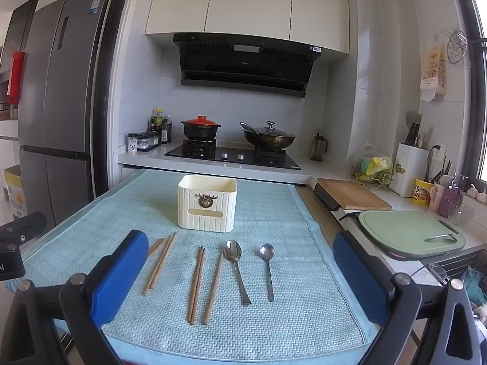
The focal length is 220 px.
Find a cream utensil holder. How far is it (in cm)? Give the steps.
Position in the image: (205, 206)
Opposite edges: (177, 200), (235, 206)
Apparent size = sqrt((235 - 177)**2 + (206 - 200)**2) = 58 px
True size ~ 15.8 cm
Depth = focal length * true size / apparent size = 220 * 15.8 / 58 = 59.9 cm
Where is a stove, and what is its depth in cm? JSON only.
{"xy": [195, 150], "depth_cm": 132.6}
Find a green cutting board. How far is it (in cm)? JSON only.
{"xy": [400, 232], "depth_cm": 50.1}
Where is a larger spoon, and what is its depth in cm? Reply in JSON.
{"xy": [232, 247], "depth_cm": 52.1}
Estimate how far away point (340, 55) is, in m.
1.198
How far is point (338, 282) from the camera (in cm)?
42.4
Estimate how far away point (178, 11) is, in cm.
109.6
